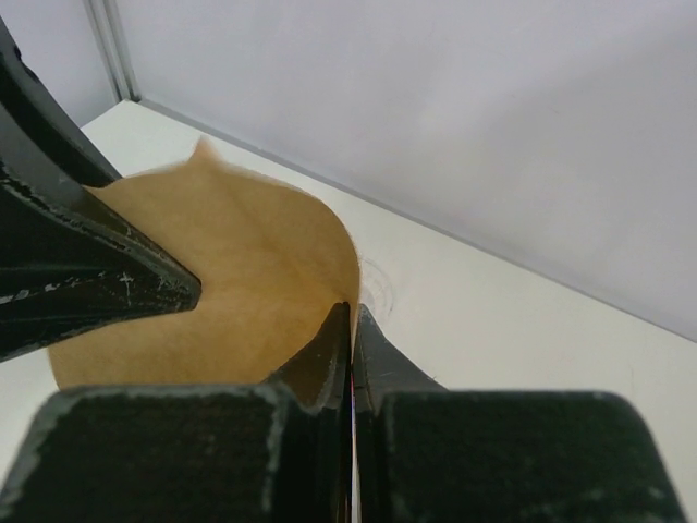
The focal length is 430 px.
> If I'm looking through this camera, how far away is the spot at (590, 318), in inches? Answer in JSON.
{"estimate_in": 23}
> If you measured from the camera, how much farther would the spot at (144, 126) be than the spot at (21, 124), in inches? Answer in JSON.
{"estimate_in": 23}
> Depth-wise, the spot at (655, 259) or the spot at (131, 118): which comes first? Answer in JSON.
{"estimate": "spot at (655, 259)"}
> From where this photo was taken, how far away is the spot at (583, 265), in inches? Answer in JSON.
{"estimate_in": 23}
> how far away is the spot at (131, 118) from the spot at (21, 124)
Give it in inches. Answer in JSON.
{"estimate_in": 27}
